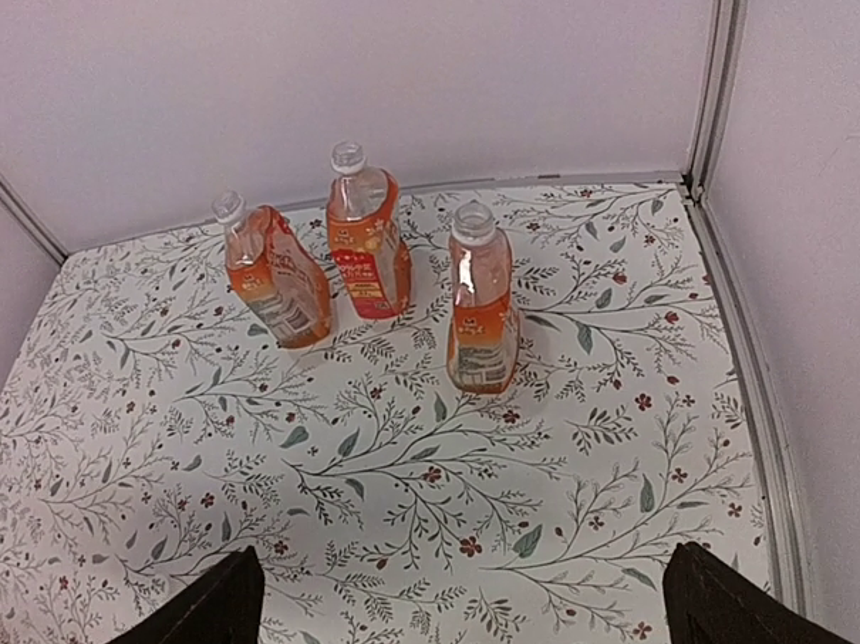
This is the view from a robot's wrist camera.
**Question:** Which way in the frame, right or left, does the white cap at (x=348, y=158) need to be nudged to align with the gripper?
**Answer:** Right

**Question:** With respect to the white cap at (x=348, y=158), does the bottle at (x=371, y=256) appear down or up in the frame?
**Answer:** Down

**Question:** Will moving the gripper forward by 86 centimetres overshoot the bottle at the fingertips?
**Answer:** Yep

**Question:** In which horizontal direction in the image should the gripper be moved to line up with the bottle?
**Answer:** Left

